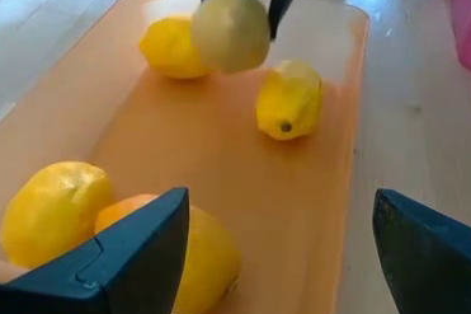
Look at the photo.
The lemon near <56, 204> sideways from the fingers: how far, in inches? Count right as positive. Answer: -4
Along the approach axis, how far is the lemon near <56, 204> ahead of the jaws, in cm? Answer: 8
